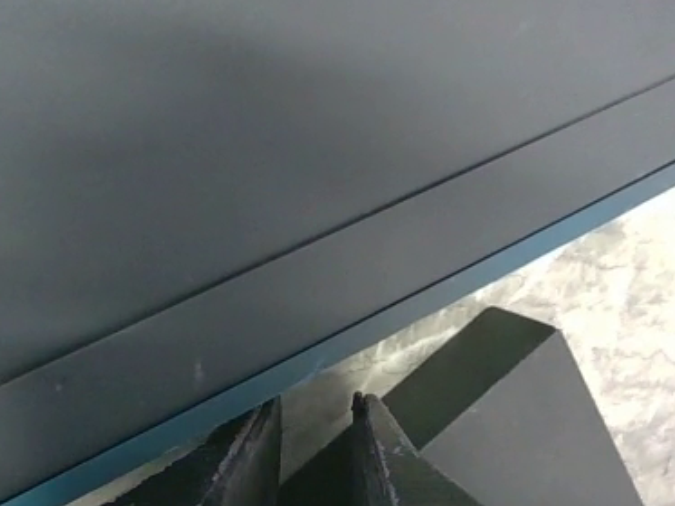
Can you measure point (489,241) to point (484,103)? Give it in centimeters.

Estimated: 2.3 cm.

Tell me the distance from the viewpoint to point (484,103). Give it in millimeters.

Depth: 117 mm.

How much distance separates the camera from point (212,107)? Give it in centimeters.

Estimated at 9.9 cm.

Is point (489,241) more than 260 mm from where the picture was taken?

no

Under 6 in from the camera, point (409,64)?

yes

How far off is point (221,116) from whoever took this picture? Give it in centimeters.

Depth: 9.9 cm.

